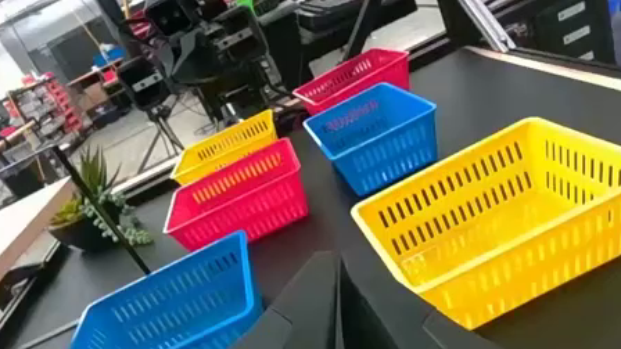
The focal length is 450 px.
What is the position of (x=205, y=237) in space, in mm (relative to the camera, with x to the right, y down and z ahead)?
(-132, 79, 557)

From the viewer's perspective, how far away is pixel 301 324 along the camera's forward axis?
0.068m

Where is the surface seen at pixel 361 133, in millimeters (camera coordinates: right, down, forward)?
(79, -64, 716)

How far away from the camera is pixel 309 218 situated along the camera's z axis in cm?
56.2

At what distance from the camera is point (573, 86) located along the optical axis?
1.784 ft

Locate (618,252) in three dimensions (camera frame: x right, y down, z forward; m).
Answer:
(0.214, 0.055, 0.314)

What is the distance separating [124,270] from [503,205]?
20.69 inches

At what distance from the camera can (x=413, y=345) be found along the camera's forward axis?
61mm

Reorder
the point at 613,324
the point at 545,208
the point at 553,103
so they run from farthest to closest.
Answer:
the point at 553,103 → the point at 545,208 → the point at 613,324

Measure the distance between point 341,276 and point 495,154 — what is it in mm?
333

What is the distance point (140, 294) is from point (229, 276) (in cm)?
9.2

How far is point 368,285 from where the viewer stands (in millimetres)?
84

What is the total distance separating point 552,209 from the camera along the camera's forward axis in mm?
389

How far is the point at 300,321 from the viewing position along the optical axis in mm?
68

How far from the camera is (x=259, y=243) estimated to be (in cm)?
55.9

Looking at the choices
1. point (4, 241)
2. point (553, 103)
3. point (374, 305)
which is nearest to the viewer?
point (374, 305)

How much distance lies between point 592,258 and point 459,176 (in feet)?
0.375

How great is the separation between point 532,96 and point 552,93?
0.022 m

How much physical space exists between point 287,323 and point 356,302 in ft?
0.063

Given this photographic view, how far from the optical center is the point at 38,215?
686 mm

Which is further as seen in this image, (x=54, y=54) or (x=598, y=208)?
(x=54, y=54)

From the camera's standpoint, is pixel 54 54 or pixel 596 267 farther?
pixel 54 54
